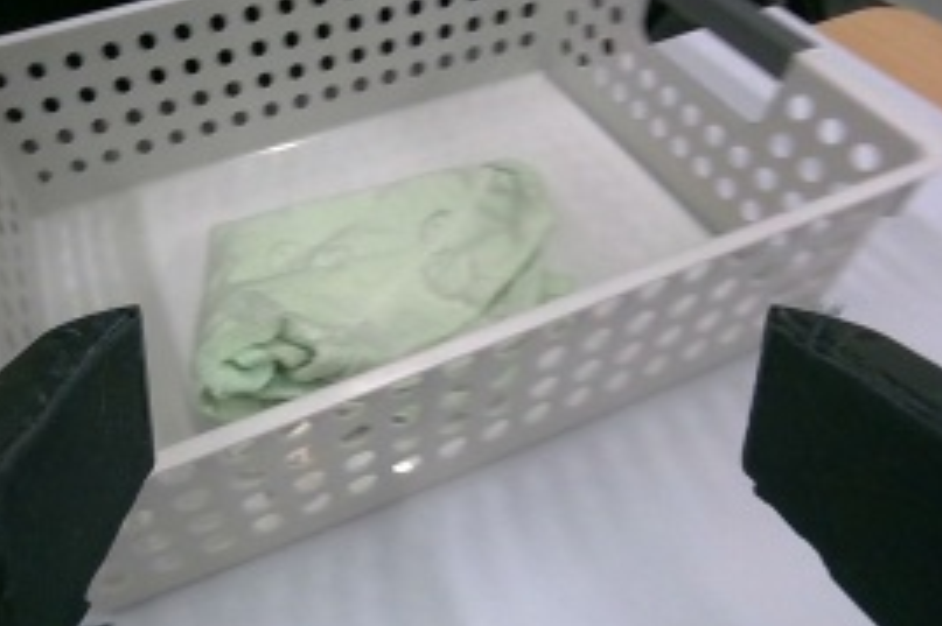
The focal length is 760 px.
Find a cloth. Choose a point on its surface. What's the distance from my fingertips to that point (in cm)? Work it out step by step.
Where the fingertips would meet: pixel (440, 337), depth: about 11.2 cm
Cloth: pixel (376, 281), depth: about 28.4 cm
Forward = object depth - fingertip depth = 28.4 - 11.2 = 17.2 cm
Right of the fingertips: about -1.0 cm
Down from the fingertips: about -1.1 cm
Distance = sqrt(forward^2 + right^2 + down^2) = sqrt(17.2^2 + (-1.0)^2 + (-1.1)^2) = 17.3 cm
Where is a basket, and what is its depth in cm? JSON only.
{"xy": [411, 400], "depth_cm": 19.8}
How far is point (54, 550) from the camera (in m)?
0.074
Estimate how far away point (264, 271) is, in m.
0.288
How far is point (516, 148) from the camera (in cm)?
35.6
